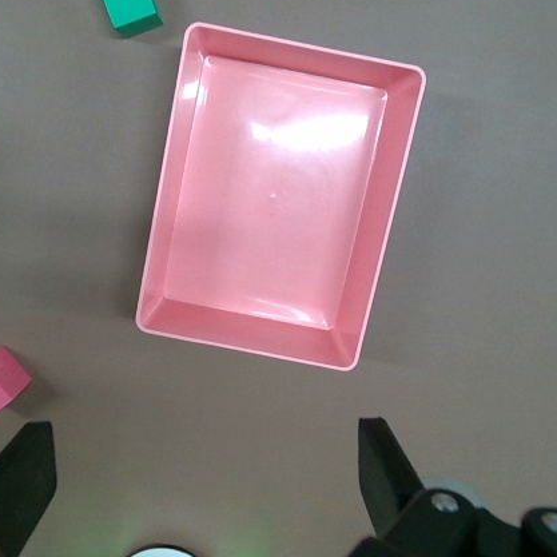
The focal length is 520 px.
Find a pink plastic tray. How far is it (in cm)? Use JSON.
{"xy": [289, 136], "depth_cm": 61.0}
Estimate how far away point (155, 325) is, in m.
0.565
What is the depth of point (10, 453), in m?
0.129
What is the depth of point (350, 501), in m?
0.684
